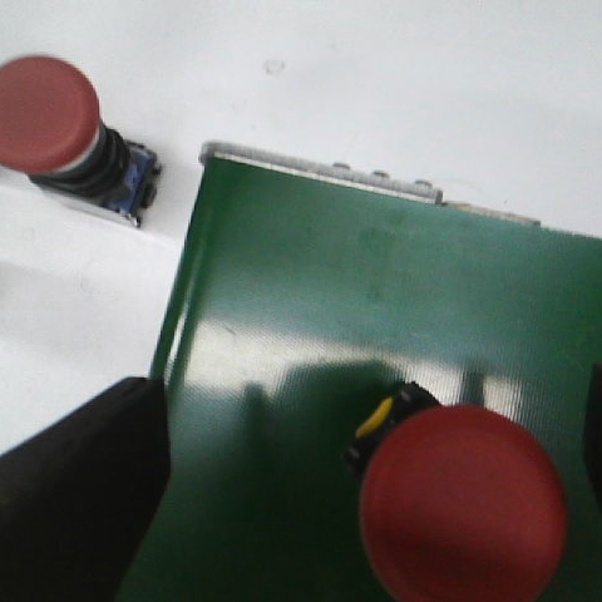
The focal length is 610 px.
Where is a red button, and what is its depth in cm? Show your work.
Position in the image: (465, 514)
Endpoints: (360, 503), (563, 503)
Size in pixels = 563 - 360 = 203 px
Physical size ≈ 3.5 cm
Depth = focal length × physical size / size in pixels = 610 × 3.5 / 203 = 10.5 cm
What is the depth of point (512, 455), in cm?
10.8
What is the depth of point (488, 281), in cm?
19.6
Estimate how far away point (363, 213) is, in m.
0.198
